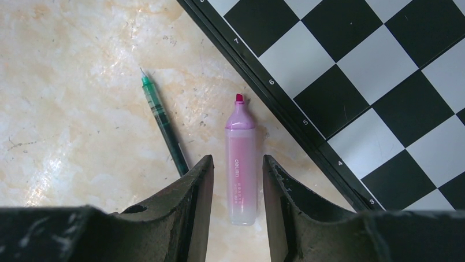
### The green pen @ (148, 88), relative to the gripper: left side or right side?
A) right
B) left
B) left

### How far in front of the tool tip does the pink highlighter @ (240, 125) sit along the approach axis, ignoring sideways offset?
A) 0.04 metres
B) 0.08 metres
A) 0.04 metres

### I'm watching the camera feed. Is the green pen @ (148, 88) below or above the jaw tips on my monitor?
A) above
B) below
A) above

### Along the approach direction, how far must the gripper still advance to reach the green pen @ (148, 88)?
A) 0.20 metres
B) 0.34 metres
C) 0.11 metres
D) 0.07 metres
D) 0.07 metres

